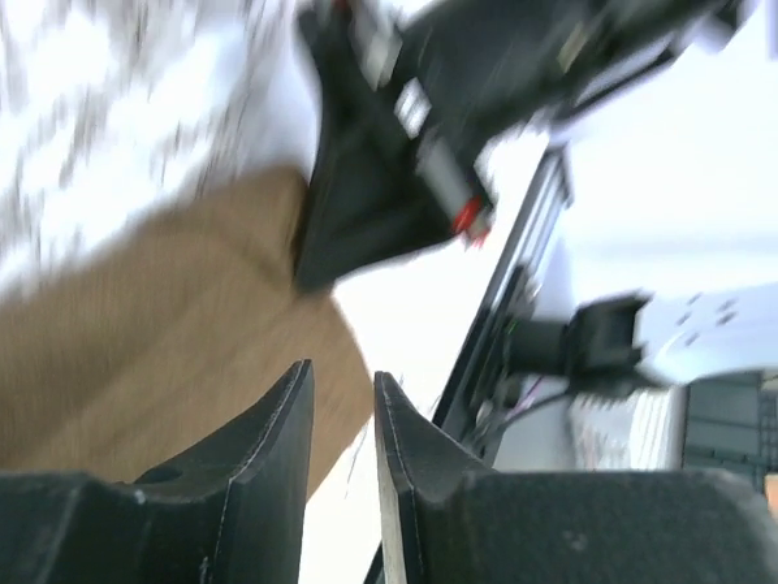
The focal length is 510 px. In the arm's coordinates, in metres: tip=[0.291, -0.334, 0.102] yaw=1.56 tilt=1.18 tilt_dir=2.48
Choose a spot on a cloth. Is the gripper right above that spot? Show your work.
Cloth: at (99, 376)
Going straight down, the gripper lands at: (163, 360)
Error right in the picture ≈ -0.025 m
Error up in the picture ≈ -0.003 m
Picture right, in the arm's axes = (cos(yaw), sin(yaw)) = (cos(1.56), sin(1.56)) = (0.011, 1.000)
Picture up, in the arm's axes = (-sin(yaw), cos(yaw)) = (-1.000, 0.011)
Move = error right × picture right + error up × picture up = -0.025 × (0.011, 1.000) + (-0.003) × (-1.000, 0.011) = (0.003, -0.025) m
Goal = tip + move = (0.291, -0.334) + (0.003, -0.025) = (0.294, -0.359) m
Length of the move = √(0.003² + (-0.025)²) = 0.025 m
Lined up (within 0.02 m)? 0.025 ≥ 0.02, so no
